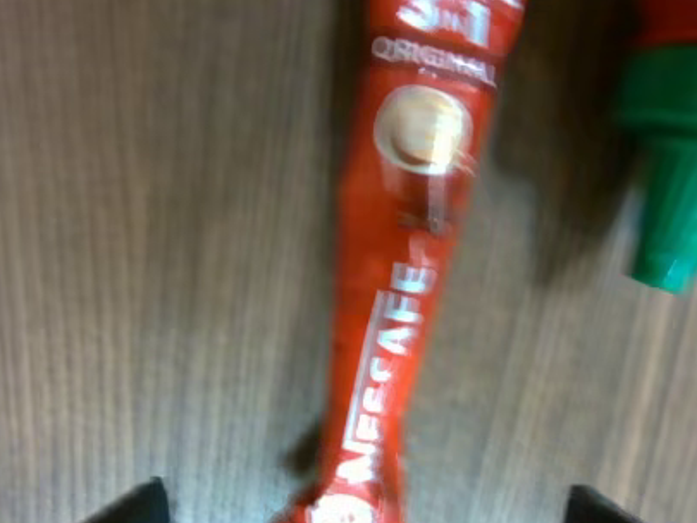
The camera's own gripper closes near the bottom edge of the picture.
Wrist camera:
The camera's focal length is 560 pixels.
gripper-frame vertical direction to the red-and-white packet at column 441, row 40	up
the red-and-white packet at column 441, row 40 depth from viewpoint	11 cm
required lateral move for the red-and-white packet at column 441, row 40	right
